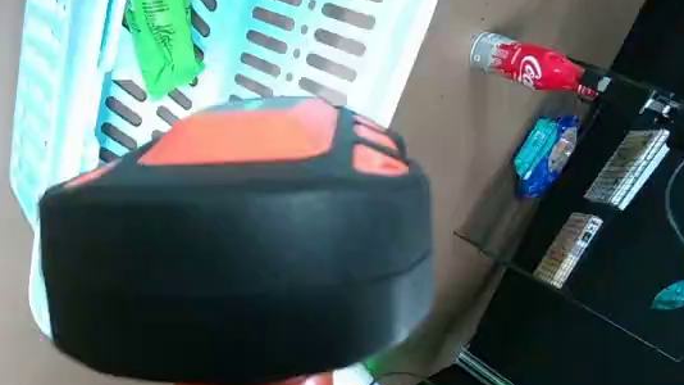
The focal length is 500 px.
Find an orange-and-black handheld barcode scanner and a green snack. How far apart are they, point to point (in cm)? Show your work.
Orange-and-black handheld barcode scanner: pixel (233, 262), depth ≈ 6.7 cm
Green snack: pixel (156, 14), depth ≈ 38.7 cm
Difference across the image ≈ 22.5 cm
Depth difference = 38.7 − 6.7 = 32.0 cm
Distance = √(difference across the image² + depth difference²) = √(22.5² + 32.0²) = 39.1 cm
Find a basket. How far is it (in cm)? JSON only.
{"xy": [329, 27], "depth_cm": 40.4}
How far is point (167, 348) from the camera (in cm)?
7.0
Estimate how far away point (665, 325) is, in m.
0.983
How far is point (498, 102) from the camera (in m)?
0.858
